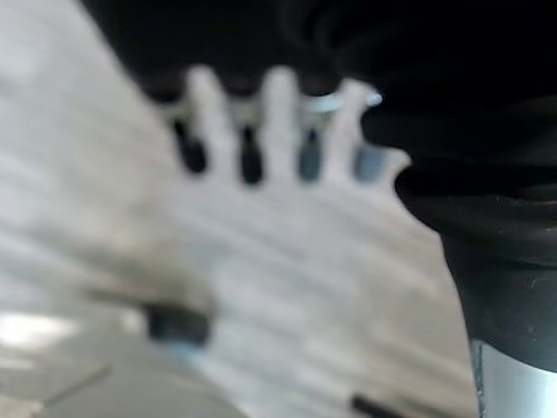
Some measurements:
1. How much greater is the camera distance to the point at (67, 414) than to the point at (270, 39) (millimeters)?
Approx. 39 millimetres.
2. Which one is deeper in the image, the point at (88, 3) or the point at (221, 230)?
The point at (221, 230).
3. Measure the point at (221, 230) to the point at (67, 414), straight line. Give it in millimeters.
Approx. 456 millimetres.
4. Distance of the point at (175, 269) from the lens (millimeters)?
Approx. 578 millimetres.
